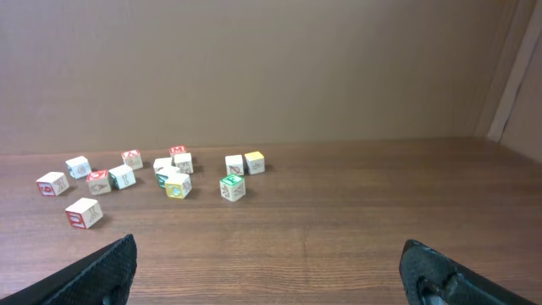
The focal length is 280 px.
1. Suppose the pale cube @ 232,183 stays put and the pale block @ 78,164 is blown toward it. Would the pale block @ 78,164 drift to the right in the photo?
yes
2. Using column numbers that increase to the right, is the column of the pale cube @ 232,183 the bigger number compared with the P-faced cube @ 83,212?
yes
